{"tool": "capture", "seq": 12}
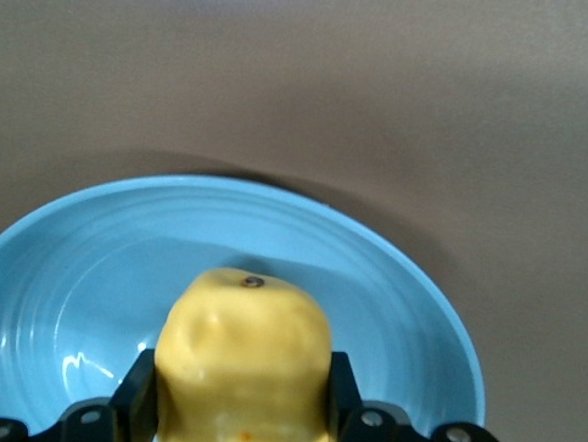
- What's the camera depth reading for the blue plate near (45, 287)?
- 175 millimetres.
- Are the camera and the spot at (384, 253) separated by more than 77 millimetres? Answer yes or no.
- Yes.
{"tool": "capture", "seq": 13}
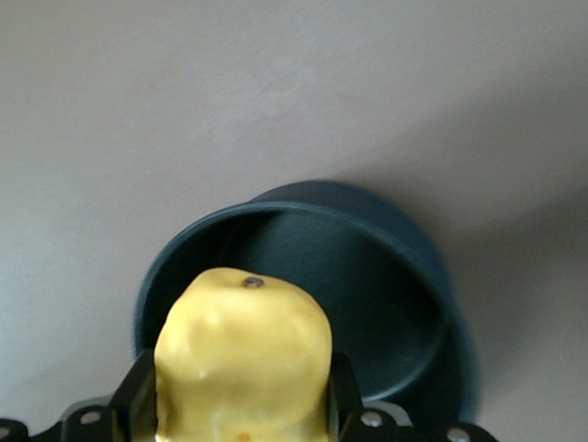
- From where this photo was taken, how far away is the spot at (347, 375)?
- 141 millimetres.
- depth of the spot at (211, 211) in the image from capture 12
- 159 millimetres.
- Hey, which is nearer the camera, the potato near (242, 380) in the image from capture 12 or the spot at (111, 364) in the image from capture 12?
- The potato near (242, 380) in the image from capture 12.
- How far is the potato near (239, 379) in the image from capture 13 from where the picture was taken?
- 136 millimetres.
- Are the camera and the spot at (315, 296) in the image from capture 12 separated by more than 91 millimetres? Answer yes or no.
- Yes.
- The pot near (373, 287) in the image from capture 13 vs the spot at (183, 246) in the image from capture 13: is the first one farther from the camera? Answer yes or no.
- Yes.
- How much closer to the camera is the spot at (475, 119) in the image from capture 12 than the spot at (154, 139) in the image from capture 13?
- 158 millimetres.
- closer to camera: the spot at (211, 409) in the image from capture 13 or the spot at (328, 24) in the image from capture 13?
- The spot at (211, 409) in the image from capture 13.
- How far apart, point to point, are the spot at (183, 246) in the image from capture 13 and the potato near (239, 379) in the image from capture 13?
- 112 millimetres.
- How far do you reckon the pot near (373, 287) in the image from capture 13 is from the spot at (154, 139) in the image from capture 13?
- 171 millimetres.
